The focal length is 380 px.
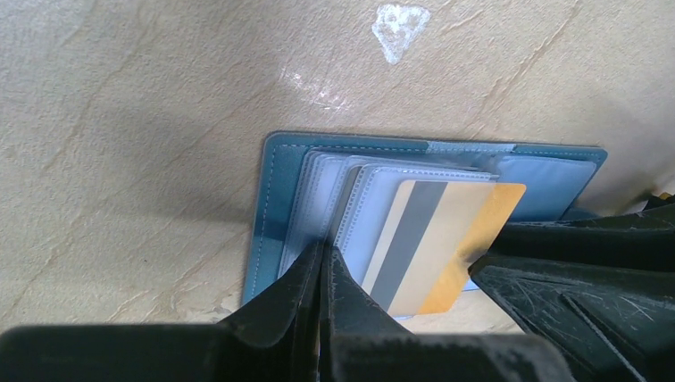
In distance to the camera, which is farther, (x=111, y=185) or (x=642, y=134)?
(x=642, y=134)

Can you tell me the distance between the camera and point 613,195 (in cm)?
21.1

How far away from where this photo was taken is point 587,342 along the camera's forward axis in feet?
0.509

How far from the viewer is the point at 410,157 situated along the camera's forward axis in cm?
14.3

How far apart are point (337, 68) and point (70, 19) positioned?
0.214 feet

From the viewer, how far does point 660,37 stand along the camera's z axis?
0.459ft

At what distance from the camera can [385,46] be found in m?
0.111

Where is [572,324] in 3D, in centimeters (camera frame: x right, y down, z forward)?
(9.7, 5.5, 15.5)

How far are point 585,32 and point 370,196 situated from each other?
0.304 ft

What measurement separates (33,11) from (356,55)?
7.6cm

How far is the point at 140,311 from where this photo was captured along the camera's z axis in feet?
0.528

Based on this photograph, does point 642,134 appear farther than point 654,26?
Yes

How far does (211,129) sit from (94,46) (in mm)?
35

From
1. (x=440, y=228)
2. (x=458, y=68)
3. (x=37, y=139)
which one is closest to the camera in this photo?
(x=37, y=139)

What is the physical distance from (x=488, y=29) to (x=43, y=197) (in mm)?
143

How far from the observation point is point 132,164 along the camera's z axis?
0.114 metres

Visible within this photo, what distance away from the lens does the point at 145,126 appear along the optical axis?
10.7 centimetres

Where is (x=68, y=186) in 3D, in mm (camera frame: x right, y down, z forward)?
(-79, -1, 113)

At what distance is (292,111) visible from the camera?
0.117 m

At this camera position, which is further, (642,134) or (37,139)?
(642,134)

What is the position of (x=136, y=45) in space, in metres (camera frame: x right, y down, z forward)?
(-0.049, -0.035, 0.092)

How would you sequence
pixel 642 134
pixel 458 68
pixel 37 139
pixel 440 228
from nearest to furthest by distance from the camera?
pixel 37 139 → pixel 458 68 → pixel 440 228 → pixel 642 134

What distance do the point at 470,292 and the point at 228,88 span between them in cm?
20.0
